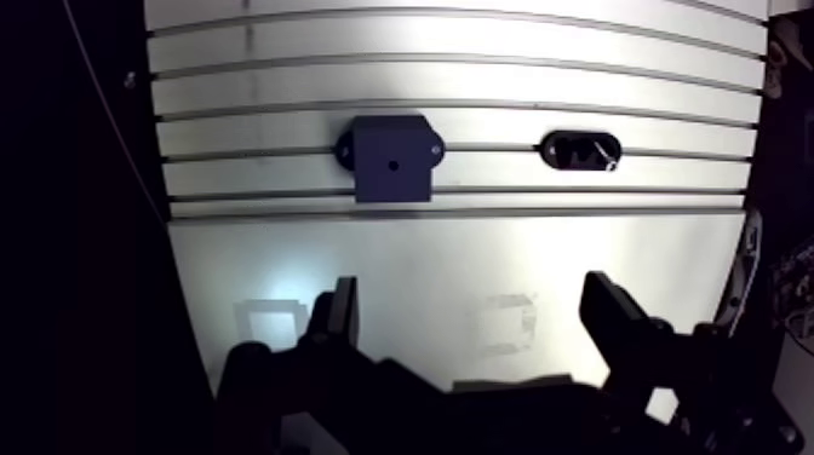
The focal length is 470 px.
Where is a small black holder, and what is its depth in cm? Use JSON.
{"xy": [388, 149], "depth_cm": 43.4}
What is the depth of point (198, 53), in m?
0.450
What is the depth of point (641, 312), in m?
0.132
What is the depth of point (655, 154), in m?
0.519
